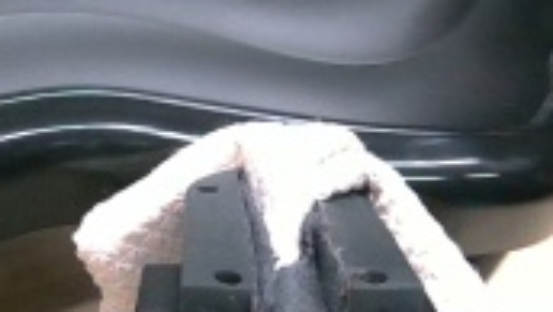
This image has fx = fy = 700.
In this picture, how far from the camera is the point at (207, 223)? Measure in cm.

That's 8.2cm.

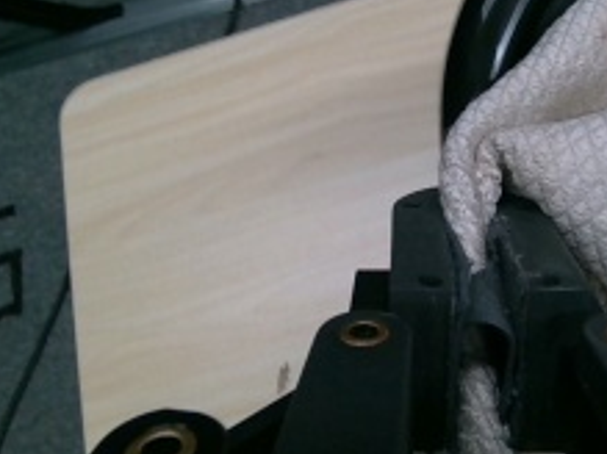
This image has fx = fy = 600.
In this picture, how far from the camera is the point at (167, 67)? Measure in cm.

That's 40.4cm.

